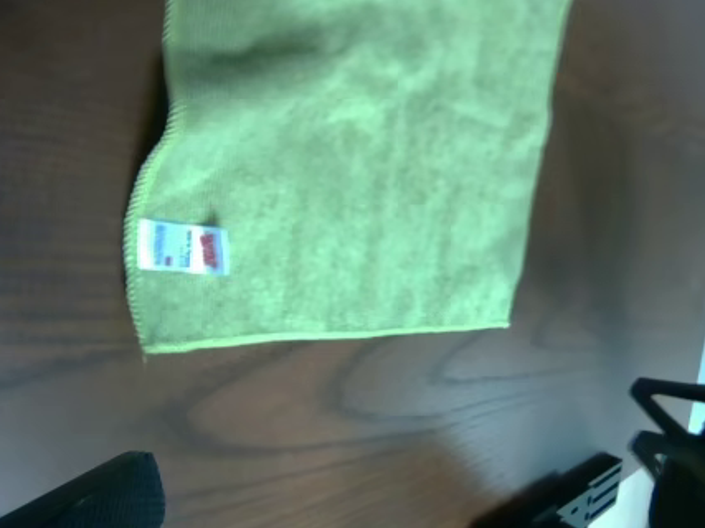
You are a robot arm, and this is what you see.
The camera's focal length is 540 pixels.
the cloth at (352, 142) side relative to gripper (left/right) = Left
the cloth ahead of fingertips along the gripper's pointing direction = 231 millimeters
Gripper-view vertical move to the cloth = Up
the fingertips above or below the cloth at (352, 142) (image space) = Below
